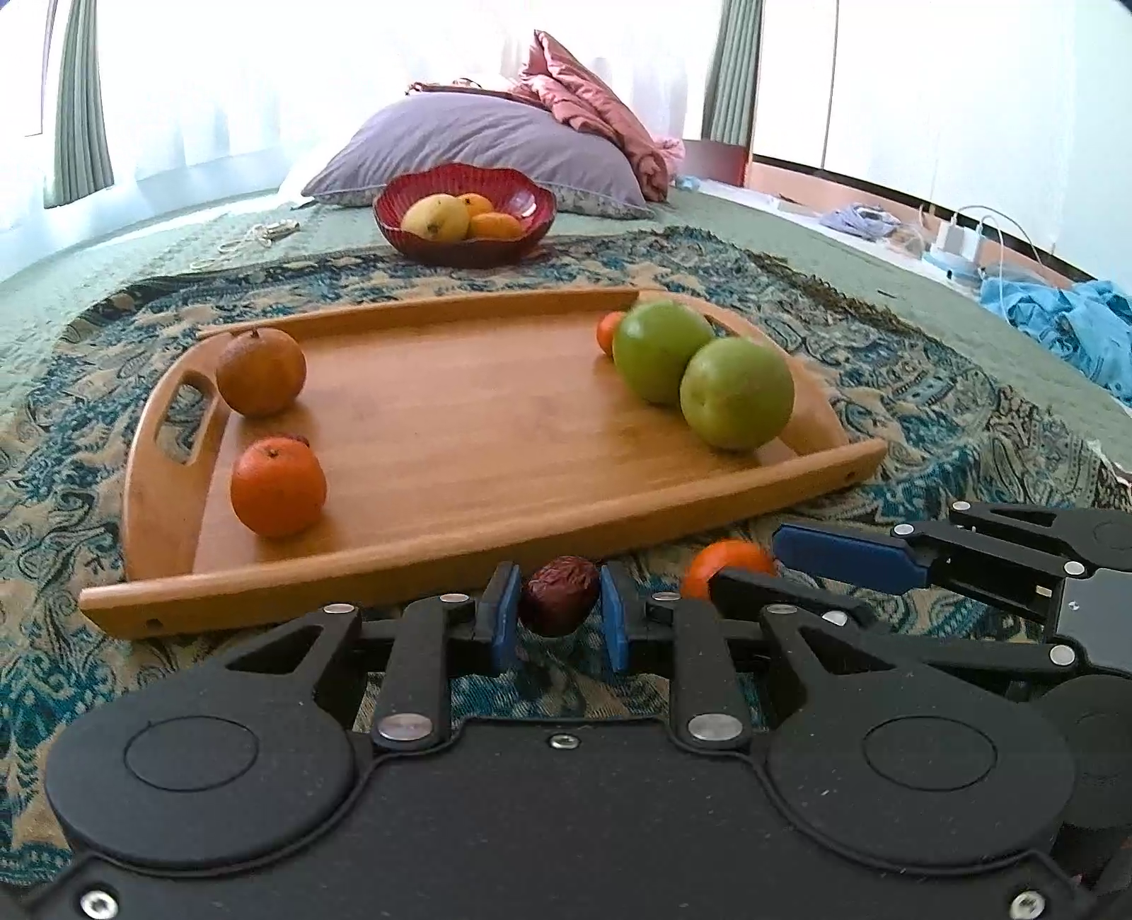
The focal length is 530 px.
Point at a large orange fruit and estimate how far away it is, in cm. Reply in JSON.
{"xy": [276, 490], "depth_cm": 18.1}
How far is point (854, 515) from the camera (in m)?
0.232
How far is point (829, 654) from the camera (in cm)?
7.9
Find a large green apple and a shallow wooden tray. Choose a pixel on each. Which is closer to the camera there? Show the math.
Large green apple: at (736, 388), depth ≈ 23.9 cm
Shallow wooden tray: at (473, 432), depth ≈ 26.7 cm
Comparison: 23.9 < 26.7
Closer: large green apple
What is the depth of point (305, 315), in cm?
34.6
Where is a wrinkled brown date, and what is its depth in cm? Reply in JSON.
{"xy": [559, 595], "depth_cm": 12.8}
